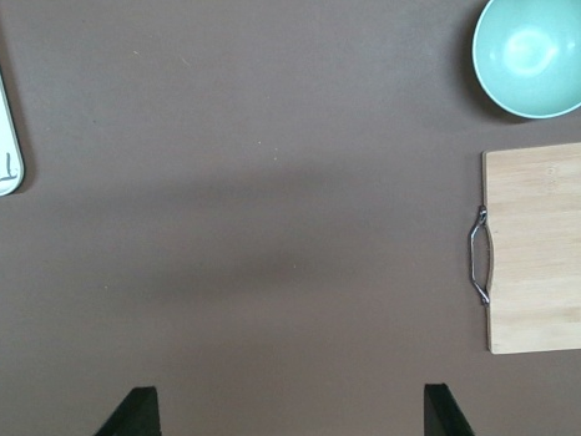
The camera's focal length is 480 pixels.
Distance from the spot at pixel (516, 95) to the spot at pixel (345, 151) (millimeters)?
About 183 mm apart.

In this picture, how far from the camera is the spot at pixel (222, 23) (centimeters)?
Roughly 51.4 cm.

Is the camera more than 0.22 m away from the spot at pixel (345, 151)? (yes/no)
yes

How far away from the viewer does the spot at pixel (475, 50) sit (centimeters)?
The camera is 44.2 cm from the spot at pixel (475, 50).

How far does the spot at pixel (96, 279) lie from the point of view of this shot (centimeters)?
About 59.9 cm.

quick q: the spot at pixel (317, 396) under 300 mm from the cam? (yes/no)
no

